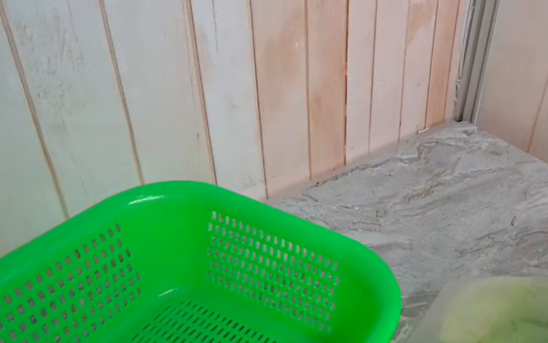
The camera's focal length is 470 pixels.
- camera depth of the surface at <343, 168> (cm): 65.2
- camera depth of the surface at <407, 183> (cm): 61.9
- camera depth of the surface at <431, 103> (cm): 75.8
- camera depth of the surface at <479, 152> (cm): 67.9
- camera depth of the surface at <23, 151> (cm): 45.6
